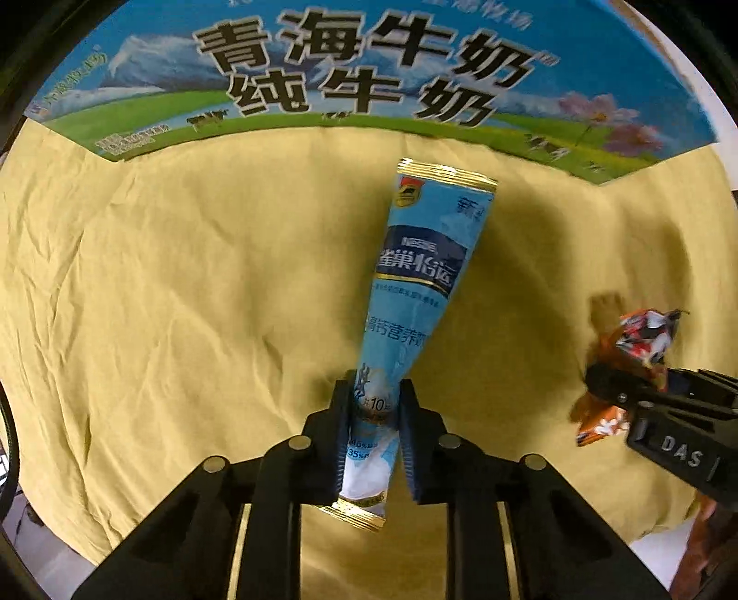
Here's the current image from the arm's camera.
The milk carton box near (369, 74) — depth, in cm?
It's 7.7 cm away.

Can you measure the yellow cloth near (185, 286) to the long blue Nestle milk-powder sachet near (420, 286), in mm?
Roughly 104 mm.

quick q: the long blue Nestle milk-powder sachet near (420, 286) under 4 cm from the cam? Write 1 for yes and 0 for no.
0

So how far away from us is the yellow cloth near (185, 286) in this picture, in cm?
It's about 11.0 cm away.

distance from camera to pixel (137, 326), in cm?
It's roughly 10.9 cm from the lens.

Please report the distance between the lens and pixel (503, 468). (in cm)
6.9 cm or so.

